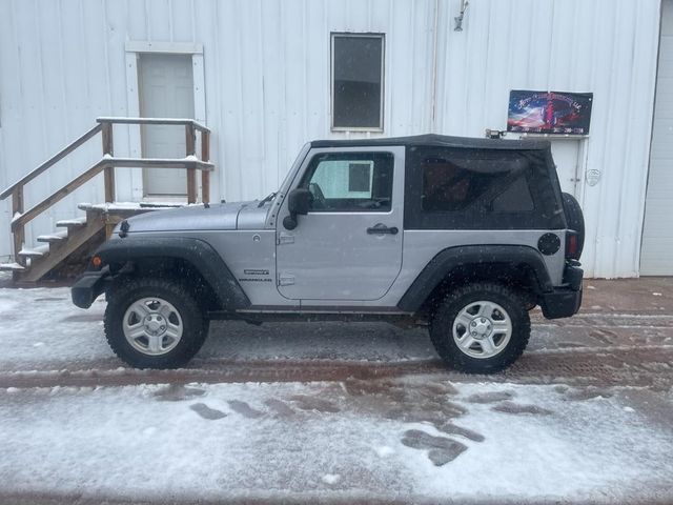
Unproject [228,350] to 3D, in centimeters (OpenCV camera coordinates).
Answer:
(-101, 92, 471)

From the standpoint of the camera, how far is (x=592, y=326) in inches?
221

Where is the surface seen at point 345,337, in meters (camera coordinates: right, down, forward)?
(0.09, 0.87, 5.14)

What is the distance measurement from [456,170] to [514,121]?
15.5ft

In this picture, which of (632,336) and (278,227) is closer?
(278,227)

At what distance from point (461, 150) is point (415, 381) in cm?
189

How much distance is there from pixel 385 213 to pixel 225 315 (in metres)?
1.59

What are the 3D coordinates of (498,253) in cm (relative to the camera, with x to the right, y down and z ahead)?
(128, 0, 397)

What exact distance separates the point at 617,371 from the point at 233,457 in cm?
330

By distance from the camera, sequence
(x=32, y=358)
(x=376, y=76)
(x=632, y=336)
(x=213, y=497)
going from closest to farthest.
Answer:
(x=213, y=497)
(x=32, y=358)
(x=632, y=336)
(x=376, y=76)

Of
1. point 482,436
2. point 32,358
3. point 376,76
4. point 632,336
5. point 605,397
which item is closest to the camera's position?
point 482,436

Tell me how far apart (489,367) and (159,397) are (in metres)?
2.57

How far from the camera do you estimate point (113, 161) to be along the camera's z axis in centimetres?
700

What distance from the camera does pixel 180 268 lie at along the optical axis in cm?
425

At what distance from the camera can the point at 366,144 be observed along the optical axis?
4105 mm

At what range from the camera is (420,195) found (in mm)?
4051

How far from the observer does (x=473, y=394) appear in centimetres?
377

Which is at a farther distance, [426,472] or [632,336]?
[632,336]

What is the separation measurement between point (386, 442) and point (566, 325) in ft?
11.3

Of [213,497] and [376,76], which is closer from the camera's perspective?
[213,497]

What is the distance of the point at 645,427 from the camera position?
3.31 metres

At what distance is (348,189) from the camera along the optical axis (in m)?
4.11

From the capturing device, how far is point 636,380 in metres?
4.11
